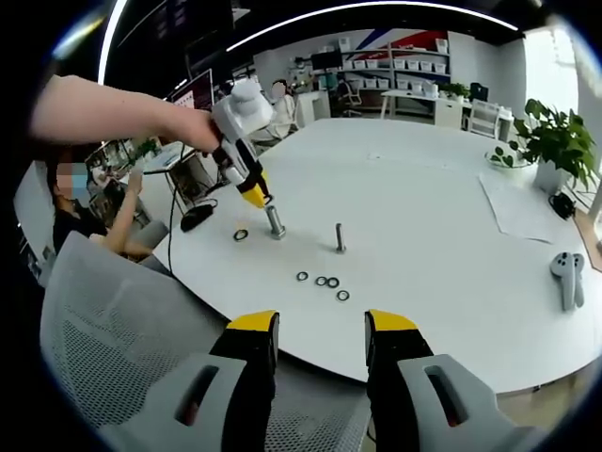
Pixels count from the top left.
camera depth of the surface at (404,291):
26.1 centimeters
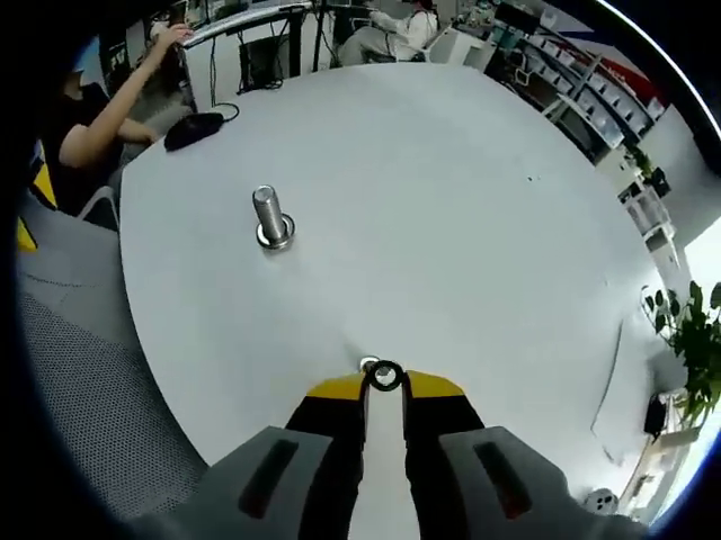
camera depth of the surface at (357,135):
30.2 centimeters
